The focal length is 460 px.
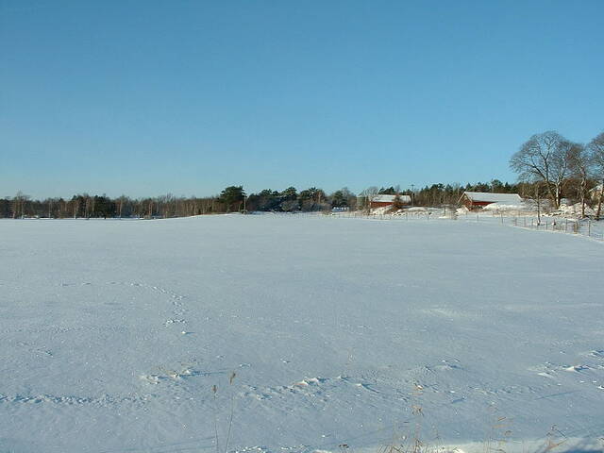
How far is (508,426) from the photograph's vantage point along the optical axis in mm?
3988

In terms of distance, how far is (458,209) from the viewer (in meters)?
63.8

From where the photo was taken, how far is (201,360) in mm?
5656

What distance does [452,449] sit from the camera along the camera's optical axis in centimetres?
355

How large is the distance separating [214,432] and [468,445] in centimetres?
203

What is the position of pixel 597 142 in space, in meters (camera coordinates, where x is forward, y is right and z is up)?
(46.69, 30.00, 8.47)

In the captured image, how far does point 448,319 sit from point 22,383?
20.9ft

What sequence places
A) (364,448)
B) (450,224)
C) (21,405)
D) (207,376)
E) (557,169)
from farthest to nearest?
(557,169) → (450,224) → (207,376) → (21,405) → (364,448)

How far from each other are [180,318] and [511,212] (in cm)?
5577

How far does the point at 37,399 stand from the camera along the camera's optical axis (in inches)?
171

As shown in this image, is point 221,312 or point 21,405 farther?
point 221,312

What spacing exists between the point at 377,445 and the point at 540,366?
10.1 ft

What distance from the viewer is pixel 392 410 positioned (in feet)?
14.0

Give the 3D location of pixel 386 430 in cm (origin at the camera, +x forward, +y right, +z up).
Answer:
(386, 71, -171)

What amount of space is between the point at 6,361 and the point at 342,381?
389 centimetres

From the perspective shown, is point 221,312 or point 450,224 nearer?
point 221,312

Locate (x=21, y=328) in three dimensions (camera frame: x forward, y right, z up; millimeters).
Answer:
(6840, -4170, -1521)

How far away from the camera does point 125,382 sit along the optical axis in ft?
15.9

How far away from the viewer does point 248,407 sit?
169 inches

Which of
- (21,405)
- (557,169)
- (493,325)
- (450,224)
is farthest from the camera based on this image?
(557,169)

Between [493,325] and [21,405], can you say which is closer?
[21,405]

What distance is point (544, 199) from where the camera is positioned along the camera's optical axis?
58812 mm

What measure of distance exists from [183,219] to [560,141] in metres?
44.3
